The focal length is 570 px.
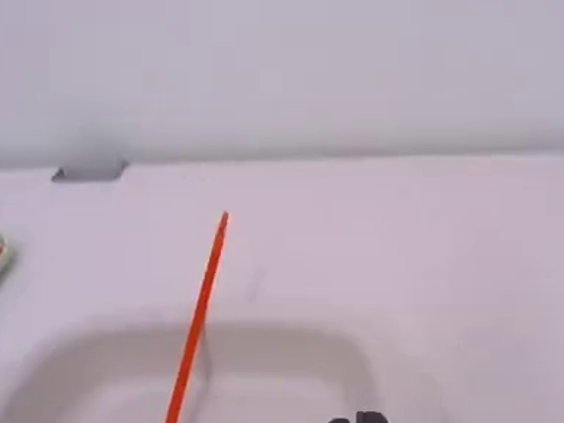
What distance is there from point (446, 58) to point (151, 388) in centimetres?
38.5

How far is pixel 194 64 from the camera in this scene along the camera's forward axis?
0.549 meters

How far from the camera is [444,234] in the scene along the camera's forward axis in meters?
0.438

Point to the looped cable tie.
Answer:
[185,380]

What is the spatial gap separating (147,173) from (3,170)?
149 millimetres

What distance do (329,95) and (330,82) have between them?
13 millimetres

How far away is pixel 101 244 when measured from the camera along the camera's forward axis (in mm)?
470

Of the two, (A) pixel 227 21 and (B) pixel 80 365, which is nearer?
(B) pixel 80 365

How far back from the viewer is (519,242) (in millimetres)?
421

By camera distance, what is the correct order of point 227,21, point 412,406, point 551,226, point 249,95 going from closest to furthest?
1. point 412,406
2. point 551,226
3. point 227,21
4. point 249,95

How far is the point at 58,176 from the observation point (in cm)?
57.9

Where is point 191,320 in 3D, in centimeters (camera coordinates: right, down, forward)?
(-5.1, 6.2, 32.8)

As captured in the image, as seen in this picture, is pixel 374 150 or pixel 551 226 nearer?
pixel 551 226

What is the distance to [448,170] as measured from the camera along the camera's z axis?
0.525 m

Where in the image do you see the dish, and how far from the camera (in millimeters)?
(413, 396), 272 millimeters

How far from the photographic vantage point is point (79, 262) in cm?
45.3

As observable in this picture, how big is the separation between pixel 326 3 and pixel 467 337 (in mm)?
319

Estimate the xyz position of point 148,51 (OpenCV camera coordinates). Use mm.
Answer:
(-120, -146, 546)

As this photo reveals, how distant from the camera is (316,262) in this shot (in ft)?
1.393
